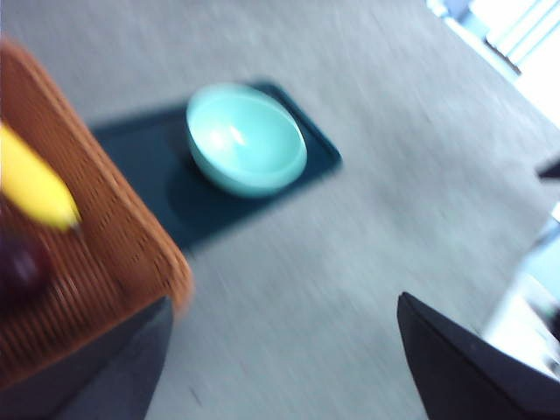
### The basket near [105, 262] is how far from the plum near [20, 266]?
3.0 in.

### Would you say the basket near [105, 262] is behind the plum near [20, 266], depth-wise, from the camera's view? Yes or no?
Yes.

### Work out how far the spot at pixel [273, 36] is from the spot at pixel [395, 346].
18.6 in.

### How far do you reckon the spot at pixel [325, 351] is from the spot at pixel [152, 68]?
14.6 in.

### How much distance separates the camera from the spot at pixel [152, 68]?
18.6 in.

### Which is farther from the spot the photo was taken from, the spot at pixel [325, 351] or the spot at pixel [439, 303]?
The spot at pixel [439, 303].

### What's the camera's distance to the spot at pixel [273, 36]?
24.0 in.

